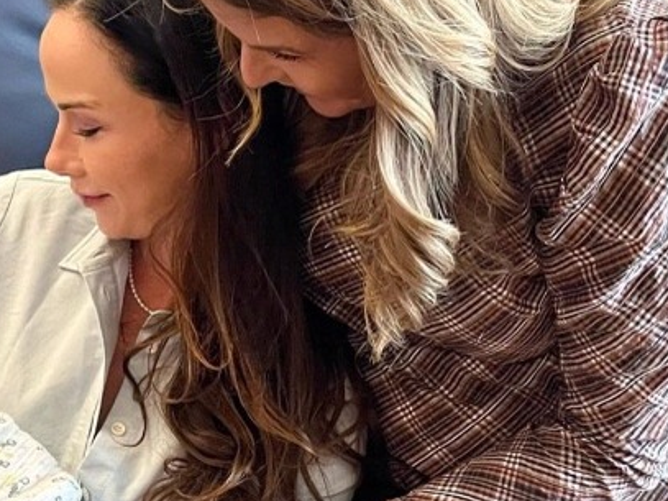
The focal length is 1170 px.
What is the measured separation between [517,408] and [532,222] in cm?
14

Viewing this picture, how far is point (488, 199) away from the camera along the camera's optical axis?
2.21ft

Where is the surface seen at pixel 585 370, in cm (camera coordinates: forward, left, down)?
(71, -15, 7)

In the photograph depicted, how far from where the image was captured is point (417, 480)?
2.58 ft

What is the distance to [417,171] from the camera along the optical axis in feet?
2.08

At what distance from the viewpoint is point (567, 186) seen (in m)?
0.65

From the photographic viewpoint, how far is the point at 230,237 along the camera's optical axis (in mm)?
679

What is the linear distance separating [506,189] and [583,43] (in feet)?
0.29

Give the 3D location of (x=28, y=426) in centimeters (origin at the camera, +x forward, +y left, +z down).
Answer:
(70, 19, 11)

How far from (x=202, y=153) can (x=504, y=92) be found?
0.17 meters

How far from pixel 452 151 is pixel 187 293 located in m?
0.18

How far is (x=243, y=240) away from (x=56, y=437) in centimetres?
17

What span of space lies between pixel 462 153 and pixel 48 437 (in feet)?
0.98

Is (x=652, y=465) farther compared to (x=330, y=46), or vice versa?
(x=652, y=465)

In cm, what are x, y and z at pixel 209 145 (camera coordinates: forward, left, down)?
(67, 7, -6)

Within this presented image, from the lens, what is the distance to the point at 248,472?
72 cm

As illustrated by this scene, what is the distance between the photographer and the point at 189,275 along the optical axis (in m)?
0.70

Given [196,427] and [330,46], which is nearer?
[330,46]

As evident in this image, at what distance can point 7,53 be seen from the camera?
2.39 feet

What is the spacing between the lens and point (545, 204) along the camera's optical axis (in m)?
0.67
